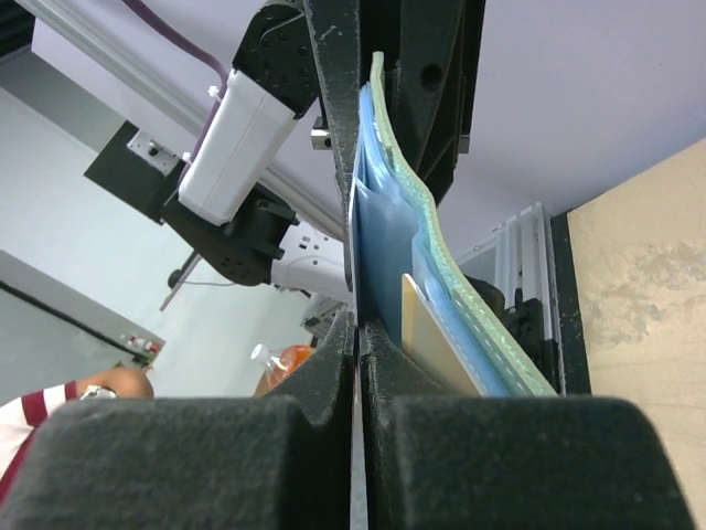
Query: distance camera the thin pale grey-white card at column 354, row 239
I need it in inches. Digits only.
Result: 4.9
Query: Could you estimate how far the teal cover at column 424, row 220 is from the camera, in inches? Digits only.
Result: 4.1
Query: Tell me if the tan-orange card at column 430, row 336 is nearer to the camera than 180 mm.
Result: yes
